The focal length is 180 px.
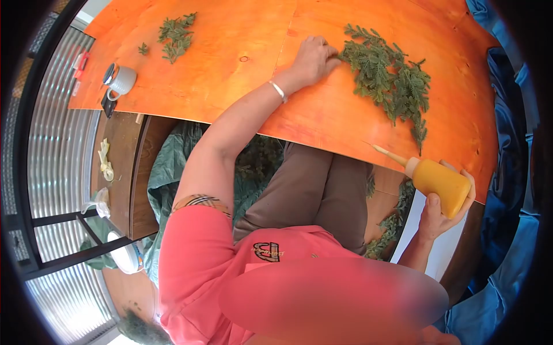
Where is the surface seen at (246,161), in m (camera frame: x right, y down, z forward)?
(-0.116, -0.030, 0.761)

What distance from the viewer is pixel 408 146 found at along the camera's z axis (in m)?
0.303

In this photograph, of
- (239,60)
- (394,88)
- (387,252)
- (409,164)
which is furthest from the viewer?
(387,252)

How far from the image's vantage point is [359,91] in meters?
0.310

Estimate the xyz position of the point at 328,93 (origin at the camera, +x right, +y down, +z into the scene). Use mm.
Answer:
(111, -153, 328)

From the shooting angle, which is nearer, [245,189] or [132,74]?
[132,74]

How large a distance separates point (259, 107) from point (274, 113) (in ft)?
0.238

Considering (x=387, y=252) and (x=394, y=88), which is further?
(x=387, y=252)

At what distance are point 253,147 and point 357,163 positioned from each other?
536 millimetres

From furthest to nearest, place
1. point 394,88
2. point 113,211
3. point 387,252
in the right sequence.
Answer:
point 387,252 → point 113,211 → point 394,88

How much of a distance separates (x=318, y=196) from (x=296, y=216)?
7.0 centimetres

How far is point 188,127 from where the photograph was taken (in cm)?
55.2

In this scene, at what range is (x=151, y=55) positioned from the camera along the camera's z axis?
0.420 meters

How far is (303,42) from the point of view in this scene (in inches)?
11.71

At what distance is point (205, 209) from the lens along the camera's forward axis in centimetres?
20.1

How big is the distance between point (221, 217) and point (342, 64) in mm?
383

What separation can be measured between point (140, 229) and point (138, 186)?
0.162 m

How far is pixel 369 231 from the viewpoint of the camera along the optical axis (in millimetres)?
795

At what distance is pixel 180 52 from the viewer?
14.68 inches

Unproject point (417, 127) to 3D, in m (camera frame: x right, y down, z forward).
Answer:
(0.296, -0.084, 0.269)

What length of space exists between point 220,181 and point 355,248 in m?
0.356

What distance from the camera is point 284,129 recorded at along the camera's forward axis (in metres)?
0.342
